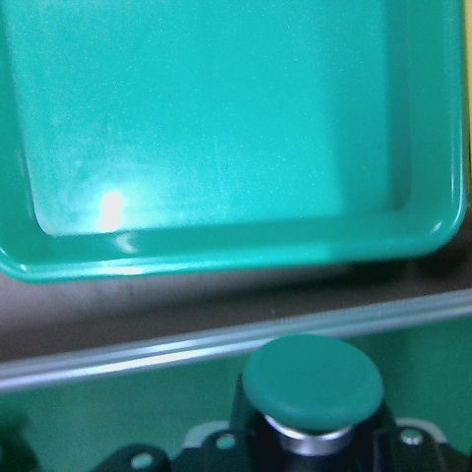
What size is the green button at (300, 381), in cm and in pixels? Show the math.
Actual size ≈ 3.9 cm
Edge pixels: (244, 372), (382, 395)
Apparent size = √((382 - 244)² + (395 - 372)²) = 140 px
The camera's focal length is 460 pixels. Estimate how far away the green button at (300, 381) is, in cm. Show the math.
Depth = focal length · actual size / apparent size = 460 · 3.9 / 140 = 12.8 cm
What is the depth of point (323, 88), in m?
0.252
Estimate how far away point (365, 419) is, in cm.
11.5
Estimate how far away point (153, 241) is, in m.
0.259
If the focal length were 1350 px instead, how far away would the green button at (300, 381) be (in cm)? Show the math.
Depth = focal length · actual size / apparent size = 1350 · 3.9 / 140 = 37.6 cm
